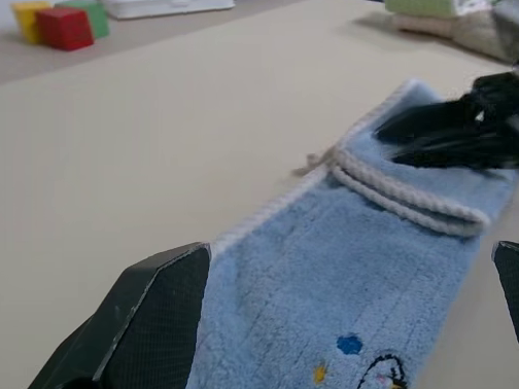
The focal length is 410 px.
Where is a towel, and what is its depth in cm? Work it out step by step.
Position in the image: (330, 293)
Edge pixels: (220, 238), (434, 345)
Size in the image = √((434 − 220)² + (345 − 238)²) = 239 px
Physical size ≈ 11.6 cm
Depth = focal length × physical size / size in the image = 410 × 11.6 / 239 = 19.9 cm
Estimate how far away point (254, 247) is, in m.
0.205
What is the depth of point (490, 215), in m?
0.237
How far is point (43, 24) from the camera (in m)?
0.473
